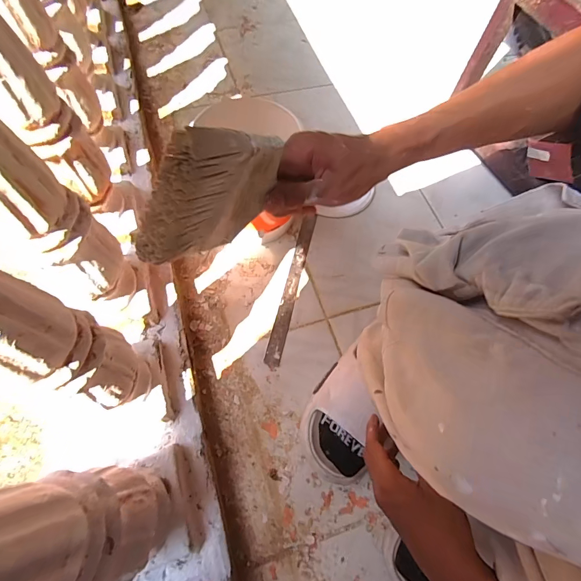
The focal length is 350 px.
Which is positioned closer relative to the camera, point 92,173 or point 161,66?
point 92,173

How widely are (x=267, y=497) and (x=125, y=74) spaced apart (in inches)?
35.98

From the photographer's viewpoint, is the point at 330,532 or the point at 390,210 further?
the point at 390,210

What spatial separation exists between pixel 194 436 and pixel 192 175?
40.2cm

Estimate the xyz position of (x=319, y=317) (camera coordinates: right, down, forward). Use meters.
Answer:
(0.051, 0.047, 0.628)

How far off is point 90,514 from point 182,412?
245mm

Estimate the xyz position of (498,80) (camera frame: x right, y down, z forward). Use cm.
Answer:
(17.9, -18.0, 30.5)

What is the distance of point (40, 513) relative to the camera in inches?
8.44

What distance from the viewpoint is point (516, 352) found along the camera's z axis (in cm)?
12.1

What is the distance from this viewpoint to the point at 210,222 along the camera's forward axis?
0.25 meters

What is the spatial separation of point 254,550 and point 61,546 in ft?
1.09

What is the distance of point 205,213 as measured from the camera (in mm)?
236

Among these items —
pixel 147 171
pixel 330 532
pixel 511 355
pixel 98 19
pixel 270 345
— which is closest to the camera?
pixel 511 355

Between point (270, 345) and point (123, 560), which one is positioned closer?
point (123, 560)

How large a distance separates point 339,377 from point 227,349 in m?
0.19

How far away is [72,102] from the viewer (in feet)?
1.81

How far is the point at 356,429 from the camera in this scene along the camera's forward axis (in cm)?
47.9

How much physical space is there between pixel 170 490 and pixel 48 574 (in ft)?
0.74

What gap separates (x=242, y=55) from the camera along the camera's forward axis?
3.091 ft

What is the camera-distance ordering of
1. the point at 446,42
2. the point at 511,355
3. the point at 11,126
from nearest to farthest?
1. the point at 511,355
2. the point at 11,126
3. the point at 446,42

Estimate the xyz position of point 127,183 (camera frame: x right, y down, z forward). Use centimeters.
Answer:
(-29.7, -19.5, 64.4)

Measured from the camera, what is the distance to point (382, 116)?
5.744ft

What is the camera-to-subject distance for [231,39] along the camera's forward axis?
98.1 cm
